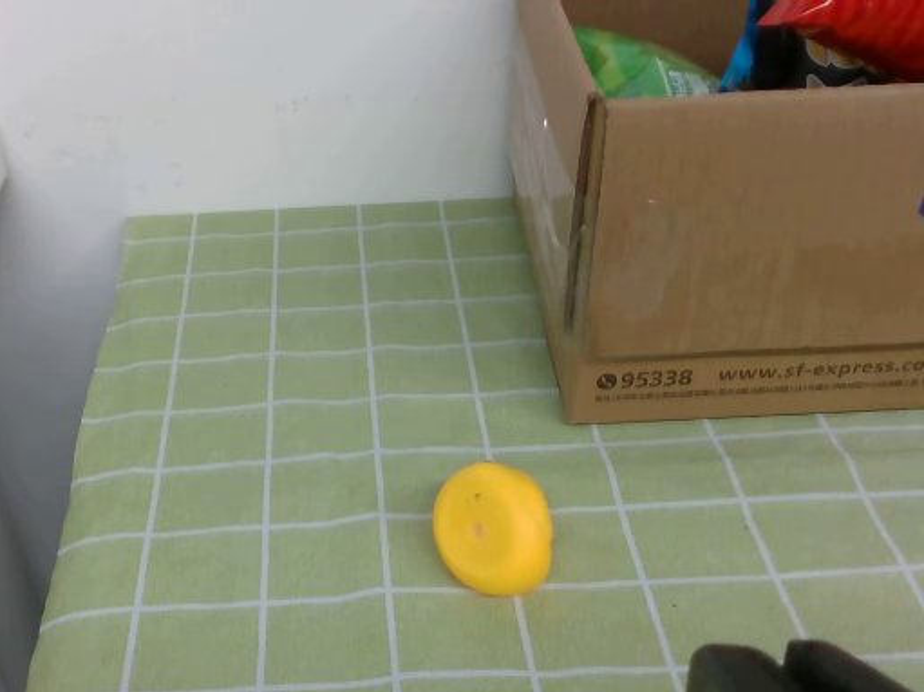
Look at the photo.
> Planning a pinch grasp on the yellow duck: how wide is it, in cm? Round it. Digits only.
4
